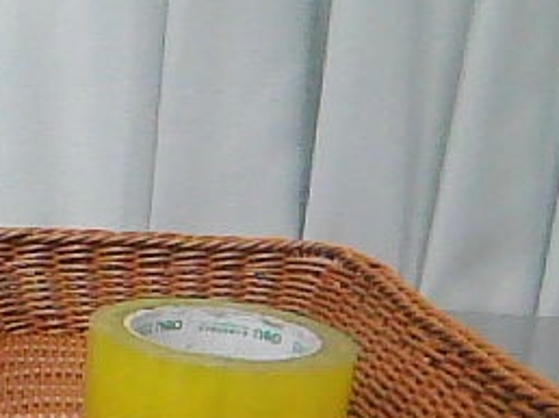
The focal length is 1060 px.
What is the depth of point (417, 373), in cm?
47.0
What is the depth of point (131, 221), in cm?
78.3
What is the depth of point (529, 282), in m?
0.83
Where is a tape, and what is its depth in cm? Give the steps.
Location: (178, 367)
Edges: (88, 361), (352, 373)
Size in pixels = sqrt((352 - 88)^2 + (373 - 361)^2) = 264 px
Actual size ≈ 10.3 cm
Depth = focal length * actual size / size in pixels = 1060 * 10.3 / 264 = 41.4 cm
